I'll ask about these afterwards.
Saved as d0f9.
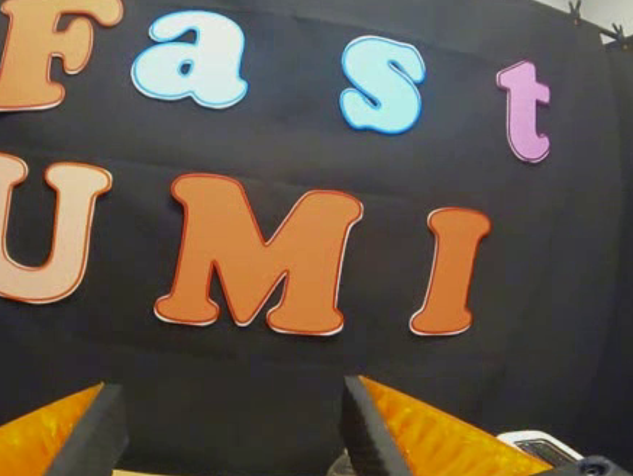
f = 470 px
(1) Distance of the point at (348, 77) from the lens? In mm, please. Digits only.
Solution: 886
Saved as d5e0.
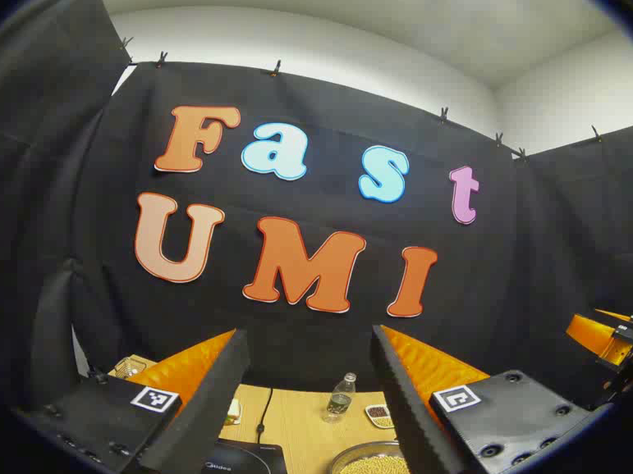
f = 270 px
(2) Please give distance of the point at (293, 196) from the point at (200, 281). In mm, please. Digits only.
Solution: 450
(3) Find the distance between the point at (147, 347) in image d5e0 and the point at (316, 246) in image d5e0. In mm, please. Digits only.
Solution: 807
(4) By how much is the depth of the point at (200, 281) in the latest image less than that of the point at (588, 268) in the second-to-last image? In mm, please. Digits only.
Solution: 244
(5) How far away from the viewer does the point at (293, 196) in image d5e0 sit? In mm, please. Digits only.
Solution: 855
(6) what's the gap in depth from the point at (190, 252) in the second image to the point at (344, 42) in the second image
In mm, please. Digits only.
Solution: 886
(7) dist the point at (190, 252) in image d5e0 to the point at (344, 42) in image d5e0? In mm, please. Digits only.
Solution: 2271
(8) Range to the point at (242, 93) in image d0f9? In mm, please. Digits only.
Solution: 849
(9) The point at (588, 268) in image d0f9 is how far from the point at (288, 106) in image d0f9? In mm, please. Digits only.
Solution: 873
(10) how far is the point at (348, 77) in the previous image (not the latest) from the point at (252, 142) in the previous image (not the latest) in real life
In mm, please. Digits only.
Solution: 252
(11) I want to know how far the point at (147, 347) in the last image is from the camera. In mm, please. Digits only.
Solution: 787
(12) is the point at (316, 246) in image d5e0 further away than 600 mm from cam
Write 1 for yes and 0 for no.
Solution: 1
